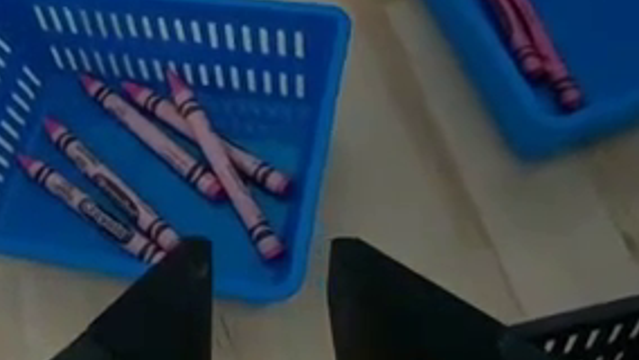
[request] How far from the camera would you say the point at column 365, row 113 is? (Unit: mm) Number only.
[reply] 319
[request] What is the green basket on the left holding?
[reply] The basket is blue; it holds crayons.
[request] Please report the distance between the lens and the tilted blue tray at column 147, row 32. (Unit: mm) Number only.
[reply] 294
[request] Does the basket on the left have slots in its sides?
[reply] Yes, it does.
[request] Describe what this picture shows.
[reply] A gripper's two dark fingers point toward a blue plastic basket of pink crayons on a light surface, with part of another blue container holding crayons at the upper right.
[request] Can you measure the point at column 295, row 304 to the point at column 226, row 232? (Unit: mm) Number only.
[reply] 40
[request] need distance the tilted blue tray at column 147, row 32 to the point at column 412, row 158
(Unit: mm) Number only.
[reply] 122
